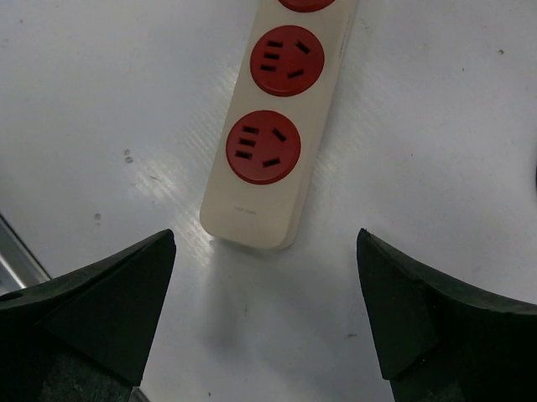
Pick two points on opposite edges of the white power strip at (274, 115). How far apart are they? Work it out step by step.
True span ≈ 4.8 cm
Opposite edges: (231, 104), (323, 128)
Apparent span = √((323 - 231)² + (128 - 104)²) = 95 px
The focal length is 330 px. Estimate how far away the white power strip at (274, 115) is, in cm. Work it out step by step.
Depth = focal length · true span / apparent span = 330 · 4.8 / 95 = 16.7 cm
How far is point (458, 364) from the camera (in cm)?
6.5
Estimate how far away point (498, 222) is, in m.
0.177
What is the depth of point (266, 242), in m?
0.157
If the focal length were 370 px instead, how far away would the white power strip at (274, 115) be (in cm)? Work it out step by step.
Depth = focal length · true span / apparent span = 370 · 4.8 / 95 = 18.7 cm
